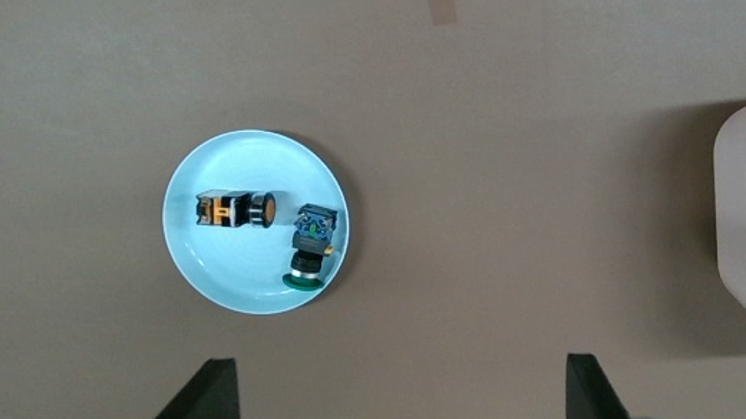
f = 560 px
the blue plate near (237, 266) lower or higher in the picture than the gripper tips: higher
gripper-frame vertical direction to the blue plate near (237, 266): down
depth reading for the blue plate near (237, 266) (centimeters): 56.3
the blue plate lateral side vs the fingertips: left
